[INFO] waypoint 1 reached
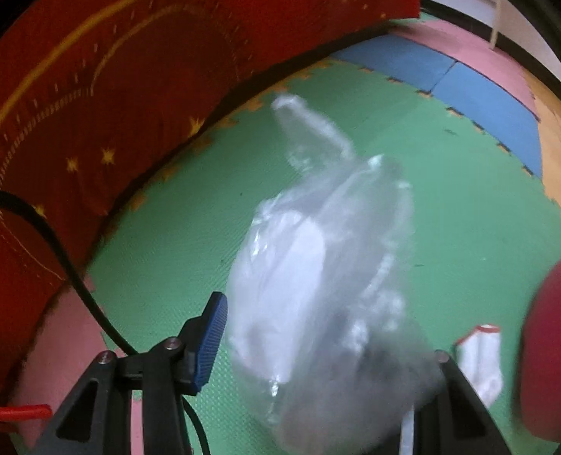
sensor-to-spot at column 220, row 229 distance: 22.8 cm
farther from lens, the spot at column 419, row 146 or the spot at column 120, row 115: the spot at column 419, row 146
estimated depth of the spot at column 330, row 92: 31.0 cm
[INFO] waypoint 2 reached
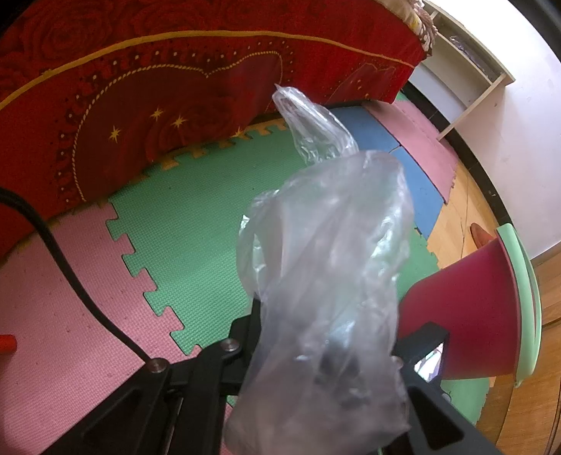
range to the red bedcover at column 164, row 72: 20.1 cm
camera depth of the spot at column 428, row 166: 82.0 cm
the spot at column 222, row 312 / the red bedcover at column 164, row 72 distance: 30.3 cm
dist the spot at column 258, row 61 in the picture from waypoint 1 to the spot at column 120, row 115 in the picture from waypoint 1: 20.5 cm
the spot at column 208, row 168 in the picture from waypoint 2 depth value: 37.0 cm
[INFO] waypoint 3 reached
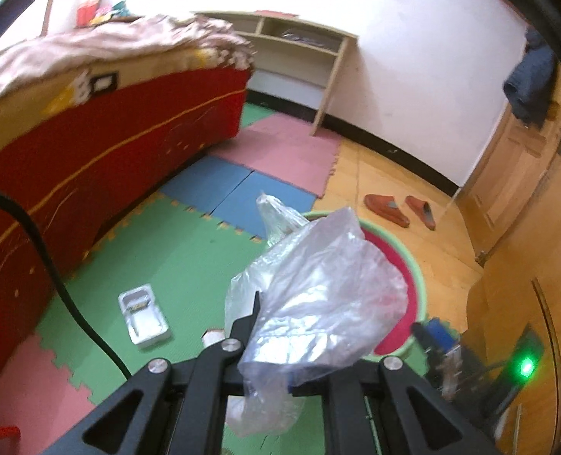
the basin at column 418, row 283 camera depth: 31.3 cm
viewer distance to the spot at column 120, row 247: 49.5 cm
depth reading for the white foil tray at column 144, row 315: 40.0 cm
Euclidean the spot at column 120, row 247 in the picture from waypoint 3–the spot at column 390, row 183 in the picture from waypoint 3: 140.1 cm
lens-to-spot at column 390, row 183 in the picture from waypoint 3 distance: 131.8 cm
